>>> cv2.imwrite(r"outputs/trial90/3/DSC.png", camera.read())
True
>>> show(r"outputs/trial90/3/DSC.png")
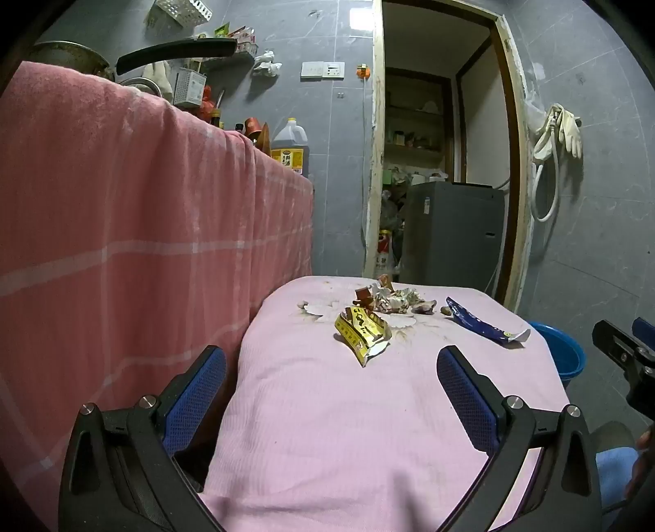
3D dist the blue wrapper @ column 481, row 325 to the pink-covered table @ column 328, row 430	10.6 inches.
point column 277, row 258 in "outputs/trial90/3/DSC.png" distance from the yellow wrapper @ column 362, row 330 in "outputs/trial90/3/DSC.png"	10.9 inches.
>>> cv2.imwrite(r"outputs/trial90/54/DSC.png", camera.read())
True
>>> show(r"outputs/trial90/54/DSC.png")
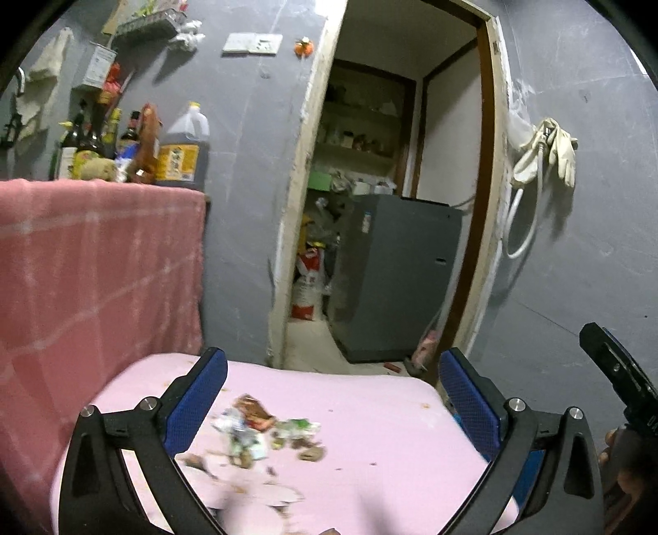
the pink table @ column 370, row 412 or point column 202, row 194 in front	The pink table @ column 370, row 412.
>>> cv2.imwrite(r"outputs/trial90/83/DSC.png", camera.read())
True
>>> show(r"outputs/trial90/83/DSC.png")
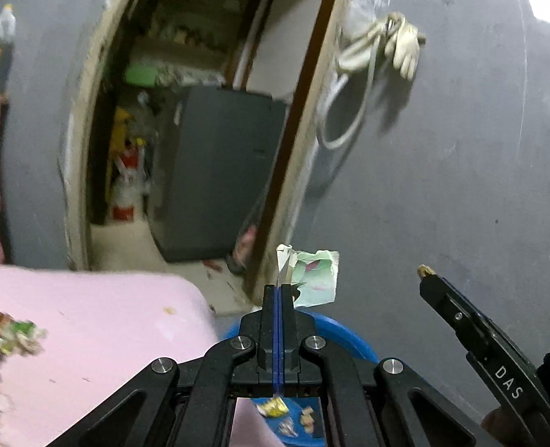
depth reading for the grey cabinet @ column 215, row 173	42.8 inches.
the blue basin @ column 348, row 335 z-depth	16.6 inches.
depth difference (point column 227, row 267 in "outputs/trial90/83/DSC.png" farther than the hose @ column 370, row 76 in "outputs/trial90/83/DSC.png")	25.5 inches.
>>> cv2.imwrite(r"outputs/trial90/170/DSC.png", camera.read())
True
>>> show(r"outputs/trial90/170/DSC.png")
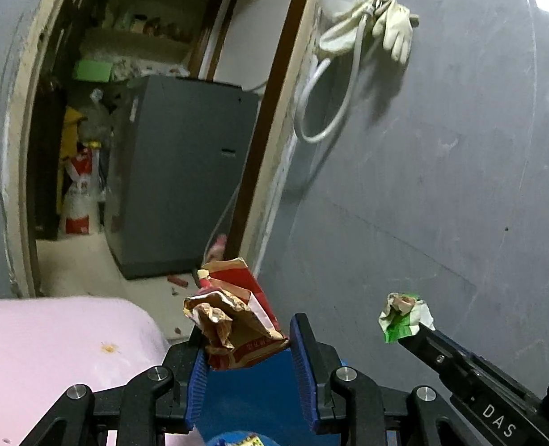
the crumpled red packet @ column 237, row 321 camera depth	3.6 inches.
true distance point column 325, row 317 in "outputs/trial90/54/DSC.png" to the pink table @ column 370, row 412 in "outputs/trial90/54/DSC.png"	57.0 inches.
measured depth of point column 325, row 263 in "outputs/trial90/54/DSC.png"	67.4 inches.
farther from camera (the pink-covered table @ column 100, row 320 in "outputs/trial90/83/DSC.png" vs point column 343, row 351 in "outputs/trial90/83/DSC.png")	The pink-covered table @ column 100, row 320 in "outputs/trial90/83/DSC.png".
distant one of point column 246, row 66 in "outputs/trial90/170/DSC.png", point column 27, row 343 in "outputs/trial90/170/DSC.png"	Point column 246, row 66 in "outputs/trial90/170/DSC.png".
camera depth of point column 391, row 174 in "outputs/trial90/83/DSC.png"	27.3 inches.
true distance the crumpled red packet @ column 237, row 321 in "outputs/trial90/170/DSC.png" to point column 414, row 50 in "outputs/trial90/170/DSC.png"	31.6 inches.
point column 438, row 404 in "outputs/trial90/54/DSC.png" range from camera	12.1 inches.
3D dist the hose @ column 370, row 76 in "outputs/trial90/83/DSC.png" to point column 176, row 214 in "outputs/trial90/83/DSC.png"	37.4 inches.
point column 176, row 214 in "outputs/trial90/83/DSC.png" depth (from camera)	42.2 inches.
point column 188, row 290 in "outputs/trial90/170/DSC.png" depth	44.6 inches.
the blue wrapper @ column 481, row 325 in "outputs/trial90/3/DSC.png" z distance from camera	12.4 inches.
